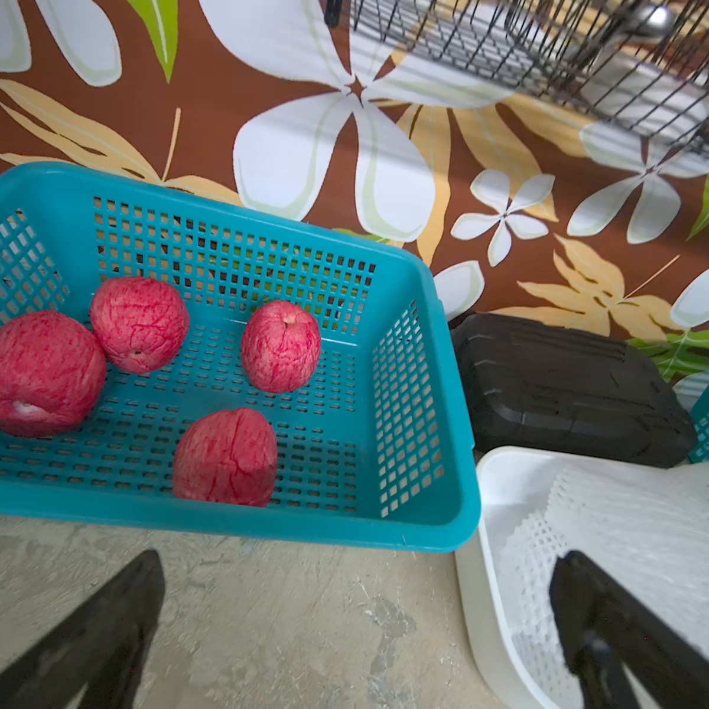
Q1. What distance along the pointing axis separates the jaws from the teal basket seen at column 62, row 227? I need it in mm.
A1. 279mm.

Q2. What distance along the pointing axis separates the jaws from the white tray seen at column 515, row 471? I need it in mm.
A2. 188mm.

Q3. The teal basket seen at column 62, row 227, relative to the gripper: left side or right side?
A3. Left.

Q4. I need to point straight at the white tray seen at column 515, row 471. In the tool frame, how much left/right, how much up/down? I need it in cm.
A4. 12.7cm right and 14.4cm down.

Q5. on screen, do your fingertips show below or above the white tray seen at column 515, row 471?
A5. Below.

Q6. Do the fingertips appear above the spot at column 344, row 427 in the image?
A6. No.

